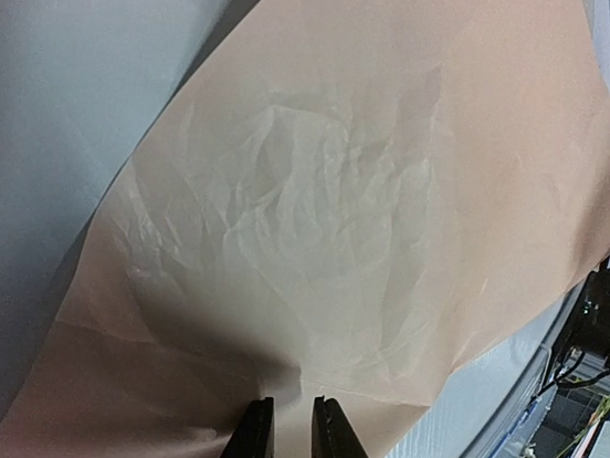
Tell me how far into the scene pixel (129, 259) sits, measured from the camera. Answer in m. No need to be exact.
0.06 m

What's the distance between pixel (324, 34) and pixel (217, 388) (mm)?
82 mm

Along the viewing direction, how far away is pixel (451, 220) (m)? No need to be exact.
0.12 m

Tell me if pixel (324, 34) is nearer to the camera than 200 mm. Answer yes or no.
yes

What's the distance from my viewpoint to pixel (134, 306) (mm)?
63 mm

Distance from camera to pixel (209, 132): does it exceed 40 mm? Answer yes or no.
yes

